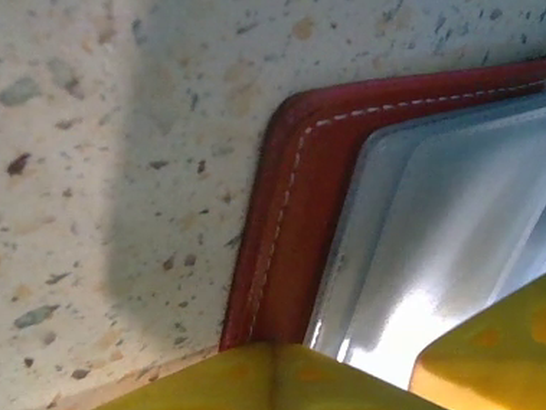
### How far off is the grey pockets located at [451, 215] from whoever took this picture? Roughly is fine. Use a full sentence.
The camera's distance to the grey pockets located at [451, 215] comes out to 0.10 metres.

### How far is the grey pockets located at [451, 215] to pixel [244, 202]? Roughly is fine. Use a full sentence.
distance from the grey pockets located at [451, 215] to pixel [244, 202] is roughly 0.05 metres

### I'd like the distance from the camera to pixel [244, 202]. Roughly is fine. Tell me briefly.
In camera coordinates, pixel [244, 202] has a depth of 0.07 metres.

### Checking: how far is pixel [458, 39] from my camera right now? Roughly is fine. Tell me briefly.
Pixel [458, 39] appears at a camera distance of 0.08 metres.

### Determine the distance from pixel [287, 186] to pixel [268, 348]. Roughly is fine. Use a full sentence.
A string stretched from pixel [287, 186] to pixel [268, 348] would measure 0.03 metres.

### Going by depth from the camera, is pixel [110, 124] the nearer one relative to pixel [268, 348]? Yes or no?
Yes.

